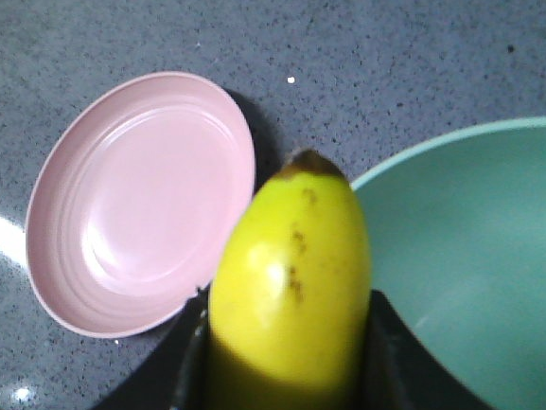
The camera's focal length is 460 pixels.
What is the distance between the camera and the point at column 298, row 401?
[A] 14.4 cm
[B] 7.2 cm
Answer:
B
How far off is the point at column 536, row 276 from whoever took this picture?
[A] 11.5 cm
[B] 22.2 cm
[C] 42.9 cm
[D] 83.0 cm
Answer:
B
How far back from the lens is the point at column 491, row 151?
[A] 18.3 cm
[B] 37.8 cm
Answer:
A
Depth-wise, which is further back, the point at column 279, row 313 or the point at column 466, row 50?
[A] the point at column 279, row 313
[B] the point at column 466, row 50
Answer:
B
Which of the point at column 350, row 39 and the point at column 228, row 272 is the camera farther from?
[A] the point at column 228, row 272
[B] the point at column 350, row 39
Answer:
B
